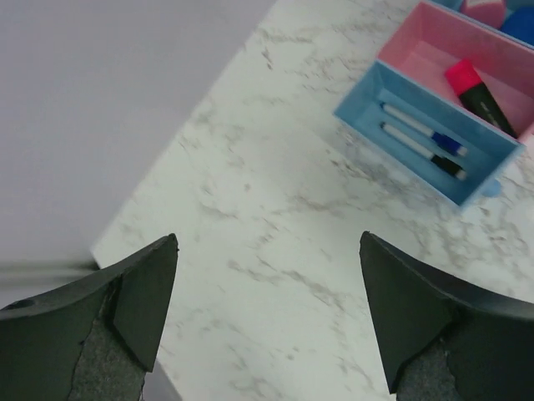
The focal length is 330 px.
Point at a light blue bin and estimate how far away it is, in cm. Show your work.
Position in the image: (492, 149)
Endpoints: (360, 80), (494, 179)
Apparent span = √((494 - 360)² + (179 - 80)²) = 167 px
Real span ≈ 16.7 cm
Distance = focal length × real span / apparent span = 330 × 16.7 / 167 = 33.0 cm
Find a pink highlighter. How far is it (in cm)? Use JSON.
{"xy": [488, 16], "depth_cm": 33.7}
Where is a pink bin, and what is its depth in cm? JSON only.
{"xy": [435, 38], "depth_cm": 37.4}
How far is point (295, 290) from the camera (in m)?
0.422
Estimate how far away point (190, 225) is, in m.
0.506
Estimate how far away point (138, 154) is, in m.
0.524
